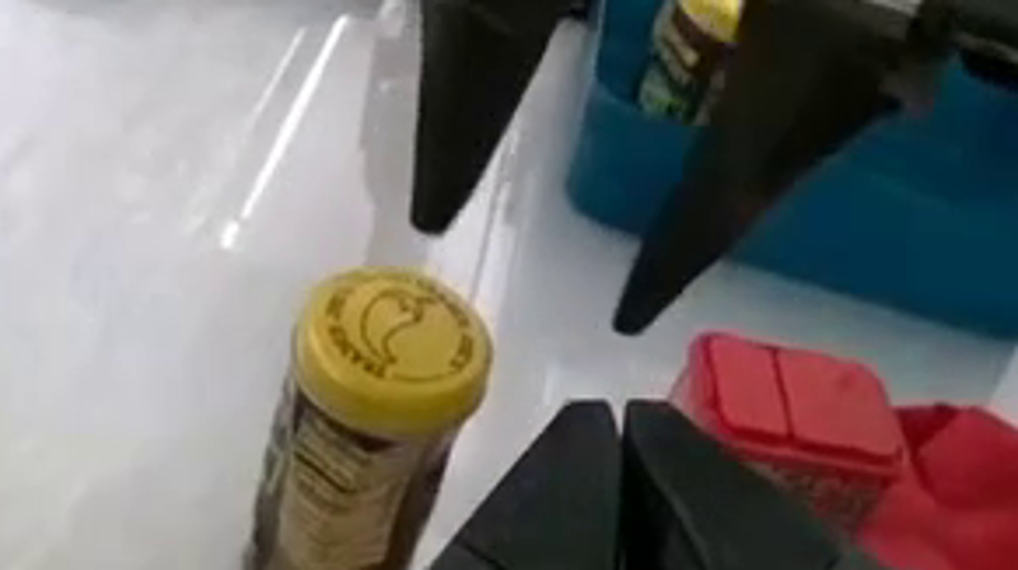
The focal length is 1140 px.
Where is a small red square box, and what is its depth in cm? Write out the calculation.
Location: (788, 407)
Opposite edges: (703, 337), (894, 478)
Apparent size = sqrt((894 - 703)^2 + (478 - 337)^2) = 237 px
Physical size: about 7.2 cm
Depth = focal length * physical size / apparent size = 1140 * 7.2 / 237 = 34.6 cm
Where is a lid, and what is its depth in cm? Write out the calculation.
Location: (393, 340)
Opposite edges: (295, 353), (491, 353)
Apparent size = 491 - 295 = 196 px
Physical size: about 4.9 cm
Depth = focal length * physical size / apparent size = 1140 * 4.9 / 196 = 28.5 cm
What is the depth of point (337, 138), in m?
0.535
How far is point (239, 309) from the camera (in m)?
0.435
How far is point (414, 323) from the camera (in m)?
0.286
